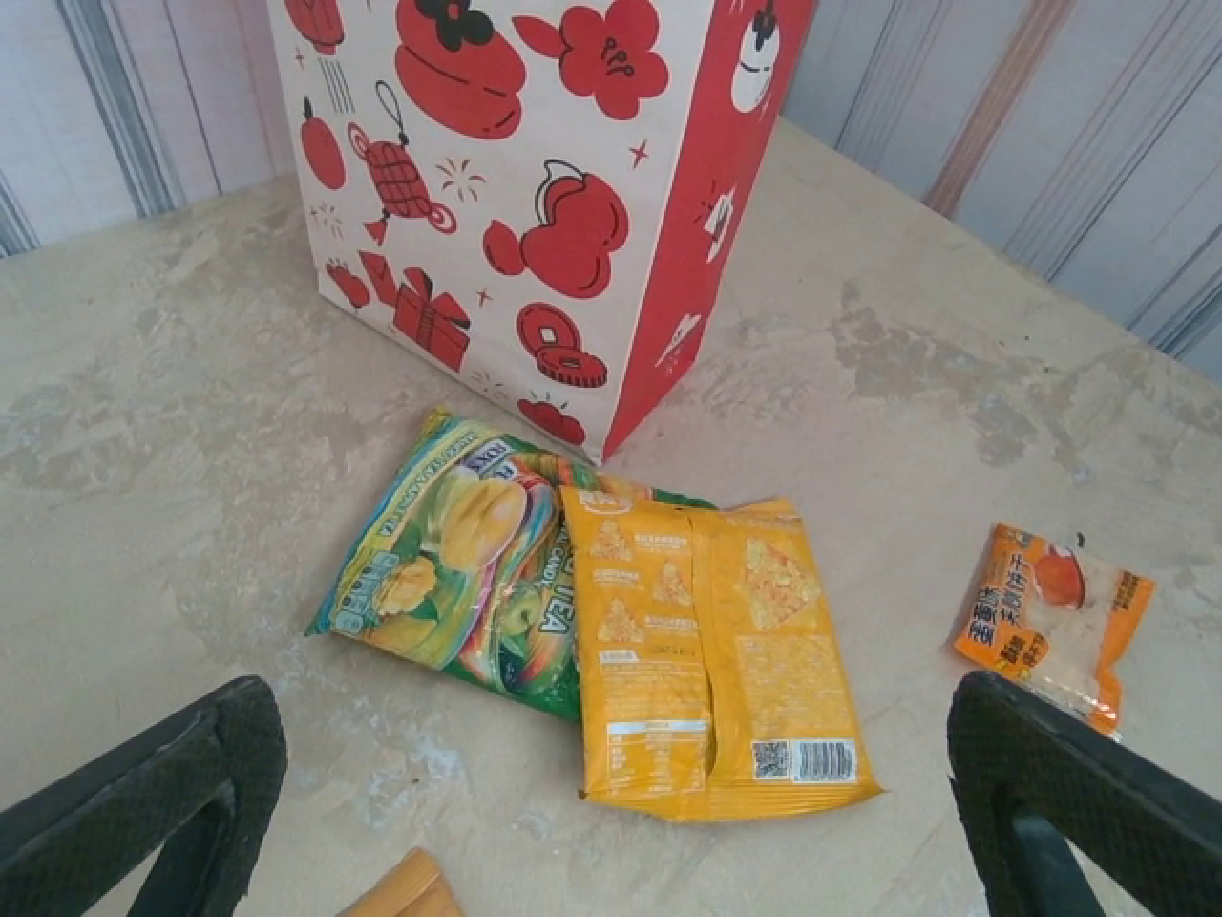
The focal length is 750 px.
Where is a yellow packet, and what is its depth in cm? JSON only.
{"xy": [718, 717], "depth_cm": 30.3}
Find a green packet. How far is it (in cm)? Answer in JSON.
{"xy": [455, 581], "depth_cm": 31.5}
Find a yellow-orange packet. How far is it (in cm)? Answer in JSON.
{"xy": [1054, 616], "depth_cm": 36.9}
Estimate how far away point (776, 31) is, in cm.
29.1
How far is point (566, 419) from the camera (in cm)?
38.4
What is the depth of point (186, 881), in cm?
8.1
